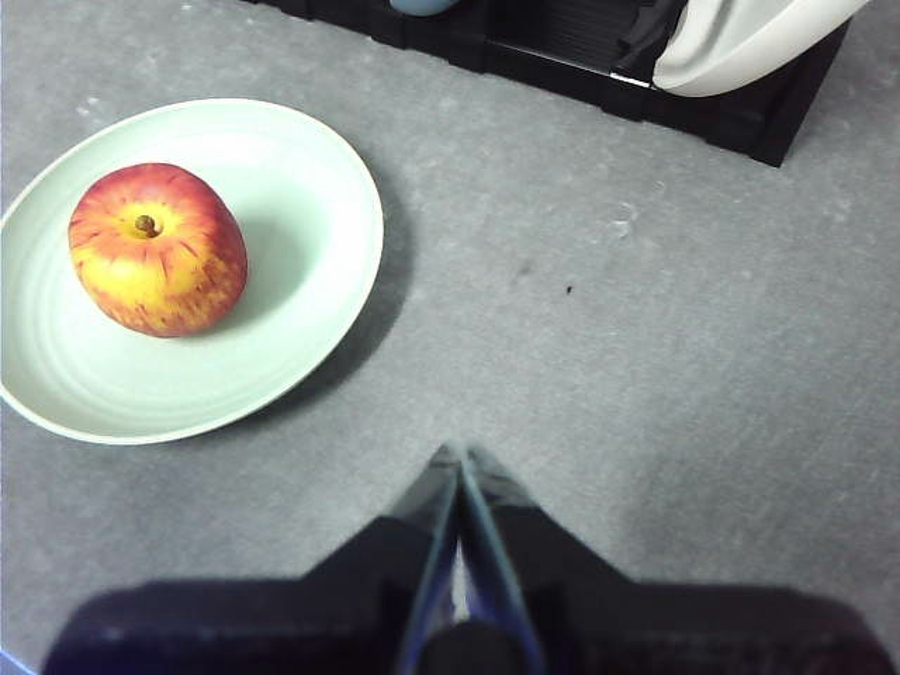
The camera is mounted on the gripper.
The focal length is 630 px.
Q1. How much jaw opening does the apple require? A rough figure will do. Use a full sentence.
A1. The real-world width of the apple is close to 0.06 meters.

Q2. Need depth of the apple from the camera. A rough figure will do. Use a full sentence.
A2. The distance between the lens and the apple is 0.26 meters.

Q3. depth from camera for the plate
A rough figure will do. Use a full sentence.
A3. The plate is at a depth of 0.33 meters.

